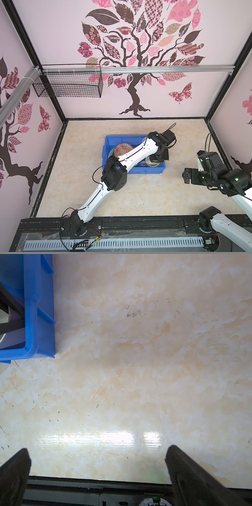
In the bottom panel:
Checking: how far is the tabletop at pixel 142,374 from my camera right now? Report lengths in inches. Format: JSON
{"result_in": 10.8}
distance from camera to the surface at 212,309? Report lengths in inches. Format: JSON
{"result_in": 10.9}
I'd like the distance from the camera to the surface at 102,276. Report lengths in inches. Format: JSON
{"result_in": 10.5}
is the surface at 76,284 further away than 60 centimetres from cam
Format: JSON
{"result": false}
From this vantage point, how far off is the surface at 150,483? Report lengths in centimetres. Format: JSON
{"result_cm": 27.8}
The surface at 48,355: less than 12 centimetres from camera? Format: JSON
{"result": false}
